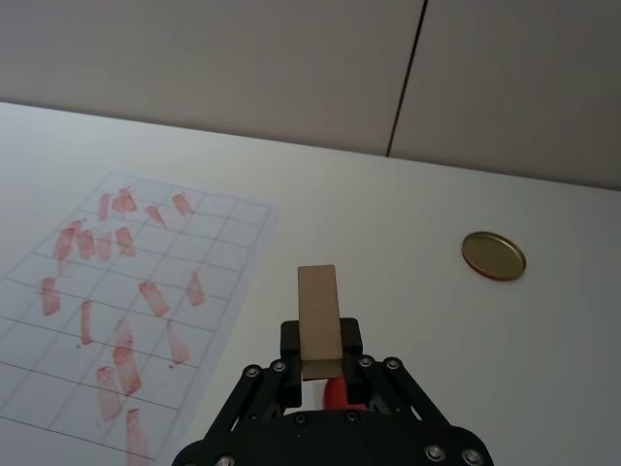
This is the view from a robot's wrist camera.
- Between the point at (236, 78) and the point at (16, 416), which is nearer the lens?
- That would be the point at (16, 416).
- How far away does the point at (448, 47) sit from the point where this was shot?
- Roughly 404 mm from the viewpoint.
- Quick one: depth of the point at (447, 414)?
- I'd say 285 mm.
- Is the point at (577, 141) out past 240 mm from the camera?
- yes
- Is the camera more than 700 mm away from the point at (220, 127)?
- no
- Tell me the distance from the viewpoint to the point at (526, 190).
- Maybe 471 mm.
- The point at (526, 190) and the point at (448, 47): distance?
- Approximately 201 mm.
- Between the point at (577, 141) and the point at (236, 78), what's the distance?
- I'd say 419 mm.
